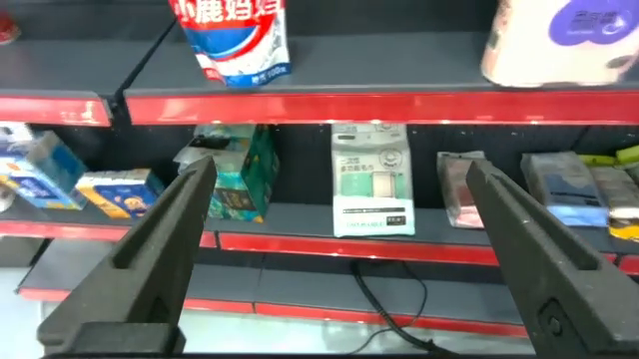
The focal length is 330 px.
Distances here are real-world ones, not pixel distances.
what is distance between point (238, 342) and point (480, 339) 0.763 metres
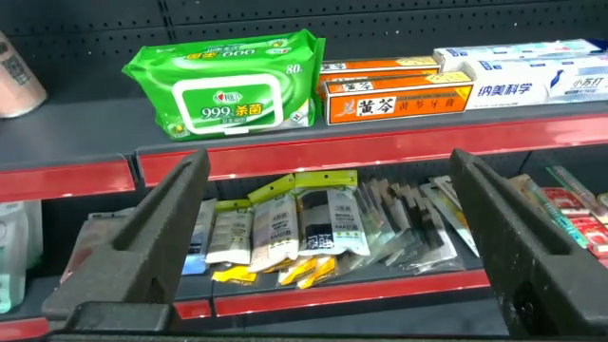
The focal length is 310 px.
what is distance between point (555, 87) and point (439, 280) 0.660 metres
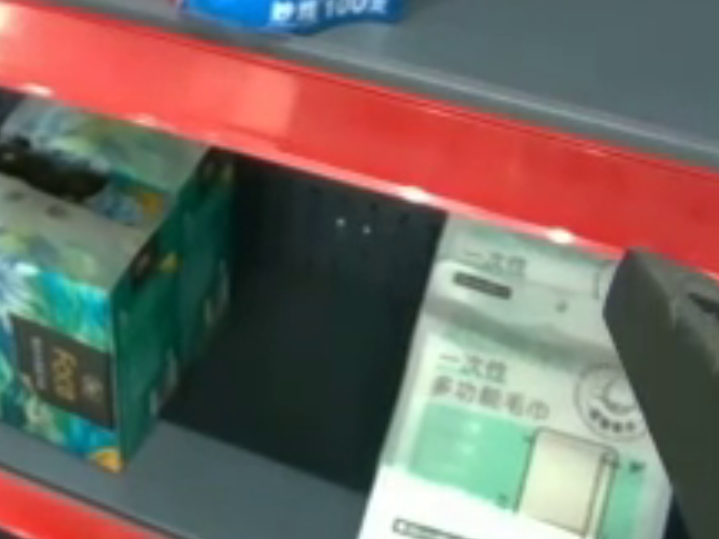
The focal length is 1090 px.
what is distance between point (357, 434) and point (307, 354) 0.076 metres
